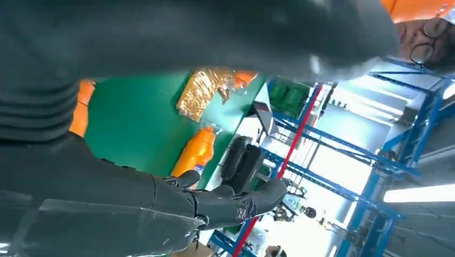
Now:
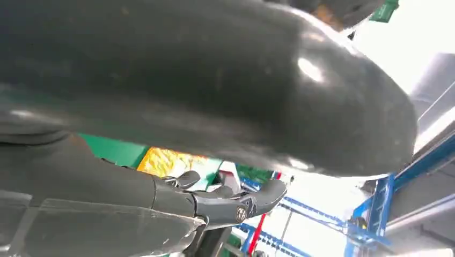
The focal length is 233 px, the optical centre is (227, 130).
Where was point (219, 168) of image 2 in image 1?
[254, 99]
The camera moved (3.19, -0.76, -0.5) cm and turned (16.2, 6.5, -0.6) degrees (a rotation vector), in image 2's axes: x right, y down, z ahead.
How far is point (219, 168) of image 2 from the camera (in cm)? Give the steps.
In image 1: (254, 99)
Lens distortion: small
Corrected for the turn = (254, 99) rotated by (-16.2, -6.5, 0.6) degrees = (227, 166)
Disparity in x = 227 − 219 = 8 px, too small to triangulate
Estimated depth ≈ 91.4 cm
